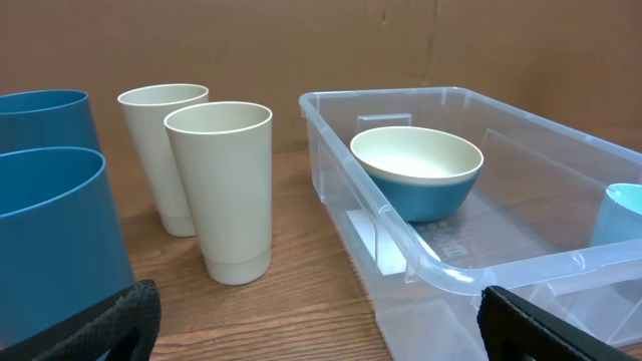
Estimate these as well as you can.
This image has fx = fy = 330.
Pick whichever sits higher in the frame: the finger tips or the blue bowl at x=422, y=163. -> In the frame, the blue bowl at x=422, y=163 appears higher than the finger tips.
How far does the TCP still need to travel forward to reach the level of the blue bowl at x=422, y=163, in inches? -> Approx. 14.7 inches.
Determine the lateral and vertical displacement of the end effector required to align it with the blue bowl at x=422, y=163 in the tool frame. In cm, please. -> It's 14.8 centimeters right and 11.6 centimeters down.
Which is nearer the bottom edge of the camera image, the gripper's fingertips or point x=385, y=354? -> Point x=385, y=354 is closer to the bottom edge than the gripper's fingertips.
